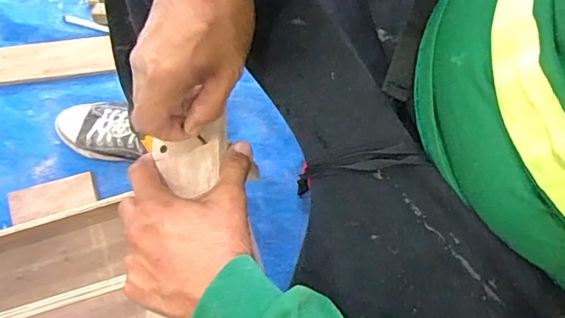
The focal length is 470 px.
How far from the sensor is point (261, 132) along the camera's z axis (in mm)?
864

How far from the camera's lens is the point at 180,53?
0.325 m

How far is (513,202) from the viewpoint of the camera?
300mm

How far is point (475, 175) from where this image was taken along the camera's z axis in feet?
1.017

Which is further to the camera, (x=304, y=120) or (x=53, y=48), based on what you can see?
(x=53, y=48)

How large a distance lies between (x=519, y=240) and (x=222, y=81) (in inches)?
9.27

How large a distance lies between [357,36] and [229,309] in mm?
237

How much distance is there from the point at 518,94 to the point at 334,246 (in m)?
0.171

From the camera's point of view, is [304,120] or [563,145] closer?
[563,145]

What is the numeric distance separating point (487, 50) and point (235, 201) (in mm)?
208

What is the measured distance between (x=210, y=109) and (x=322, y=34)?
116mm

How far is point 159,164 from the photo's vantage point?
417 millimetres

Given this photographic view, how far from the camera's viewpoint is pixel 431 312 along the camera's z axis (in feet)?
1.134

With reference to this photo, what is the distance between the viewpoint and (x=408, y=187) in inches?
14.27

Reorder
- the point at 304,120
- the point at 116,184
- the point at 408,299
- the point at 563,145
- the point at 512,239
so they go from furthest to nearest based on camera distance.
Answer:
the point at 116,184
the point at 304,120
the point at 408,299
the point at 512,239
the point at 563,145

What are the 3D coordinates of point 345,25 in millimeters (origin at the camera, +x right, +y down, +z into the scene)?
(53, -111, 396)

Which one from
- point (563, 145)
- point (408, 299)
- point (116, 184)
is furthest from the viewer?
point (116, 184)

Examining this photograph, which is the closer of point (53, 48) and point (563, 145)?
point (563, 145)

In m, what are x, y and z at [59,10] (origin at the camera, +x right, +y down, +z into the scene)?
(-0.413, -0.275, 0.880)

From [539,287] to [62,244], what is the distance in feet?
2.417

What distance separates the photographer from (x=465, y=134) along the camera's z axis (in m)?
0.311

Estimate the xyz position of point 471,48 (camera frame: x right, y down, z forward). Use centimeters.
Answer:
(12.5, -7.3, 31.3)

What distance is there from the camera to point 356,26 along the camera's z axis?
15.51 inches
